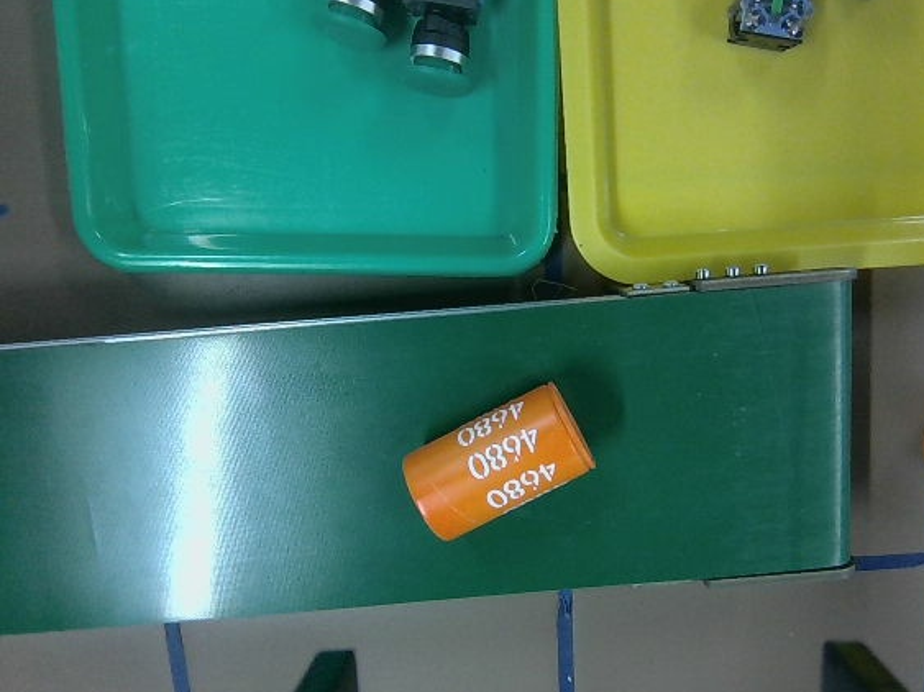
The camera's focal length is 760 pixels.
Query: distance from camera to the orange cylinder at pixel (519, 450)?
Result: Looks like 34.6 cm.
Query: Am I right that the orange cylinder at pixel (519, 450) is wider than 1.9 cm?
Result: Yes
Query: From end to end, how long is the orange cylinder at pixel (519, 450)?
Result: About 8.3 cm.
